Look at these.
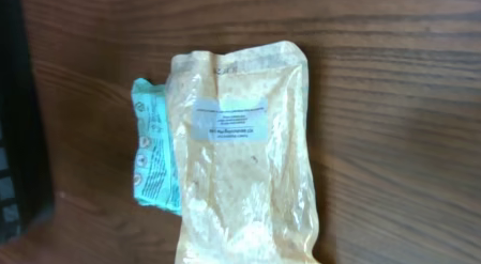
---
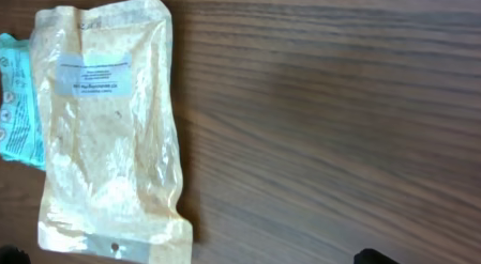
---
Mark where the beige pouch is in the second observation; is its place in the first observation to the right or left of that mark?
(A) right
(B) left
A

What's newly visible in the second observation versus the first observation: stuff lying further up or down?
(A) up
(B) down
B

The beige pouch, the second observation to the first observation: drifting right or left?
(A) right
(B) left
A

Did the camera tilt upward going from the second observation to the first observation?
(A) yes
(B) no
A

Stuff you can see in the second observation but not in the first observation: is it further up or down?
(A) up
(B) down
B

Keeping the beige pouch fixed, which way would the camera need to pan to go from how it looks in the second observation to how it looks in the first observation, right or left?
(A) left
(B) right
A

